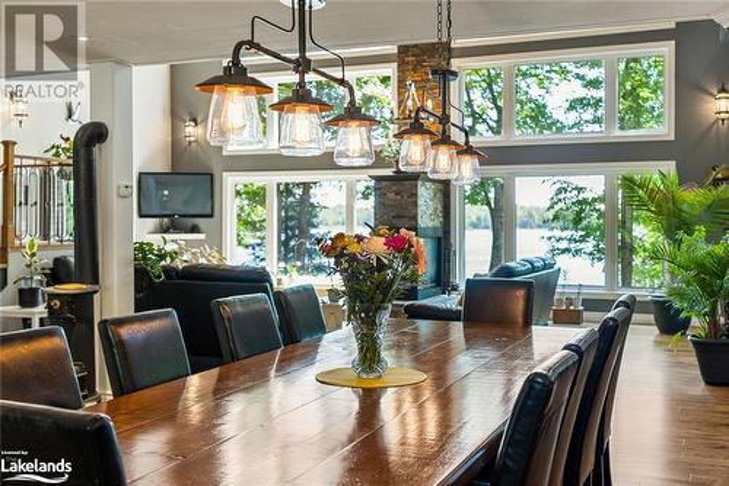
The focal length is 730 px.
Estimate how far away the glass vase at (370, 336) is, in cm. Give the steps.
Edges: (371, 309), (366, 377)
Real span ≈ 24.6 cm
Apparent span = √((371 - 366)² + (377 - 309)²) = 68 px
Depth = focal length · real span / apparent span = 730 · 24.6 / 68 = 264.1 cm
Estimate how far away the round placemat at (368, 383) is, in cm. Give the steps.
Edges: (315, 377), (427, 377)
Real span ≈ 39.5 cm
Apparent span = 427 - 315 = 112 px
Depth = focal length · real span / apparent span = 730 · 39.5 / 112 = 257.5 cm
